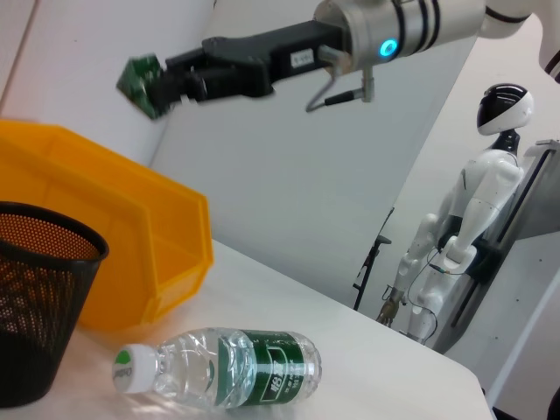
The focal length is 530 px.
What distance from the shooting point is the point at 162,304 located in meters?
0.45

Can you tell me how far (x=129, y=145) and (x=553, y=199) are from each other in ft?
5.36

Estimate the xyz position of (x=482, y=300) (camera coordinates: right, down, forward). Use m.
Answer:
(0.776, 0.329, 2.003)

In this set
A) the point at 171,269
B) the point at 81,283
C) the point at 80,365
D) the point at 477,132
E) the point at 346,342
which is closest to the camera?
the point at 81,283

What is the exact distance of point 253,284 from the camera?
73.5 cm

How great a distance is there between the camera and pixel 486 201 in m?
1.84

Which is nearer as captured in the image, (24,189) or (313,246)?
(24,189)

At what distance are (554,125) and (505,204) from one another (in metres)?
0.81

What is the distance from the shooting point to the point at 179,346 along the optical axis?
38.7 cm

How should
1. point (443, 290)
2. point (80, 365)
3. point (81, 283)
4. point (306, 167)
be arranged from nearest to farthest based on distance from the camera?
point (81, 283) < point (80, 365) < point (306, 167) < point (443, 290)

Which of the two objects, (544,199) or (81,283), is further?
(544,199)

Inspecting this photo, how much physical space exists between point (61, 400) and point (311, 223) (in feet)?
1.91

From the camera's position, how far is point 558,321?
2666 millimetres

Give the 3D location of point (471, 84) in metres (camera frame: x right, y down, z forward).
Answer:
(0.955, -0.621, 2.606)

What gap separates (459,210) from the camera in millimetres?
2016

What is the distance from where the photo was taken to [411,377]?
2.180 ft

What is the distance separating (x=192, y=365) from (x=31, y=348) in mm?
110

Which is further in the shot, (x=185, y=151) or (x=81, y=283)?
(x=185, y=151)

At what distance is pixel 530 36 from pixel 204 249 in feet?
8.28

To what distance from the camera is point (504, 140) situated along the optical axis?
202.5 centimetres

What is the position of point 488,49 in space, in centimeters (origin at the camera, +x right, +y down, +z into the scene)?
(102.5, -78.0, 257.3)

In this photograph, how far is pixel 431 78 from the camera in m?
0.82

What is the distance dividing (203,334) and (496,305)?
182.8 cm
